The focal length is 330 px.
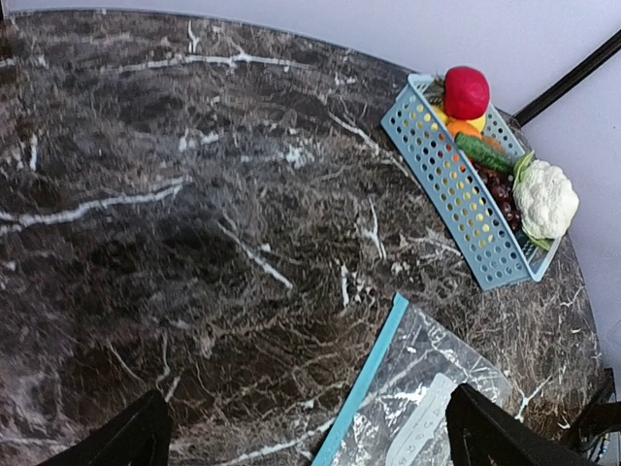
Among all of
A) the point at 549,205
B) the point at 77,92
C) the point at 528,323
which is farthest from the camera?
the point at 528,323

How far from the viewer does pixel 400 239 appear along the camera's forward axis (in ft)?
1.189

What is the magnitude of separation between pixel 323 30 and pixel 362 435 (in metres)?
0.565

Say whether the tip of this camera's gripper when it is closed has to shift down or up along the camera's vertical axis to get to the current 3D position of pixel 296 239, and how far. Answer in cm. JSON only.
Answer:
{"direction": "up", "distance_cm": 5.0}

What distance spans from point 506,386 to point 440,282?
0.178 m

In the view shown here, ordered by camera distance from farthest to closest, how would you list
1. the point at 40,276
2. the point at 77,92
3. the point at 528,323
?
1. the point at 528,323
2. the point at 77,92
3. the point at 40,276

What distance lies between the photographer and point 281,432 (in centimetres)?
23.1

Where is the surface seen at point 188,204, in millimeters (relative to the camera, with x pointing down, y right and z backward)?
(-26, -98, -277)

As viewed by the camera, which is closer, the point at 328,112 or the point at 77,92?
the point at 77,92

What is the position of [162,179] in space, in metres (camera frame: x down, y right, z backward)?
(-0.049, -0.124, -0.275)

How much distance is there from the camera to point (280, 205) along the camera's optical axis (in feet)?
1.035

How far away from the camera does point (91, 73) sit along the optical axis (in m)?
0.284

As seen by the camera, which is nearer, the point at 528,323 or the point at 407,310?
the point at 407,310

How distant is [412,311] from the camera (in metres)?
0.330

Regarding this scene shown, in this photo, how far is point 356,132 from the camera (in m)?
0.405

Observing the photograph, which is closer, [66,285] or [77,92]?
[66,285]

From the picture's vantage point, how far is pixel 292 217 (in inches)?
12.40

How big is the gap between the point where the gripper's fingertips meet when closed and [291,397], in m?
0.173

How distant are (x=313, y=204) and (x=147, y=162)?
0.542 feet

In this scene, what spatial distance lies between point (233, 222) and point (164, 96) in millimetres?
161

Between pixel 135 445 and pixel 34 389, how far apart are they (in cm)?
18.5

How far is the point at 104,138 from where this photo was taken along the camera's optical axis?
0.265 metres

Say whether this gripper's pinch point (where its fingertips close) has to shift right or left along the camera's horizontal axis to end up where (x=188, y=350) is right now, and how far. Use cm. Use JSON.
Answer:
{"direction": "left", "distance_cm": 8.8}

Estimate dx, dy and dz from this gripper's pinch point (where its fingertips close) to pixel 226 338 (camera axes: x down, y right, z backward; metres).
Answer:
(0.027, -0.061, -0.154)

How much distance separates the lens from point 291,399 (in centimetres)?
24.6

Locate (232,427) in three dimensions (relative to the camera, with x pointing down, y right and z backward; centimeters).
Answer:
(14.5, -5.2, -21.9)

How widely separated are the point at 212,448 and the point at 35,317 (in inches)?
6.47
